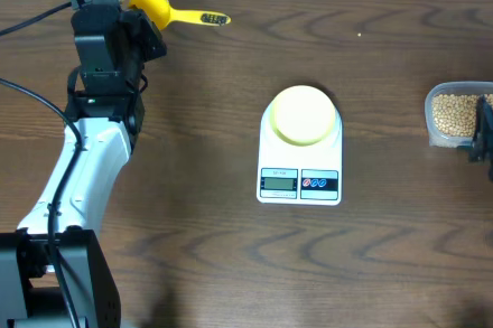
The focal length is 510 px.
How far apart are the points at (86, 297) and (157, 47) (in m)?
0.411
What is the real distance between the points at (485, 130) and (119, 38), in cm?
44.6
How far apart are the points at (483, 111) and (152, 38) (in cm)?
45.3
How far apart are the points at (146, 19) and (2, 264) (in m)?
0.401
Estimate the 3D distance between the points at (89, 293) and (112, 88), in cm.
28.5
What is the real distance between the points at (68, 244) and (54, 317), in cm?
7.3
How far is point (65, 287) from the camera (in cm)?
44.4
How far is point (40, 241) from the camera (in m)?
0.460
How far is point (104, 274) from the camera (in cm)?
47.7
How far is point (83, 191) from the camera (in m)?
0.497
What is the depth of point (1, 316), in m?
0.451
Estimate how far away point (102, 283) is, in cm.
47.0
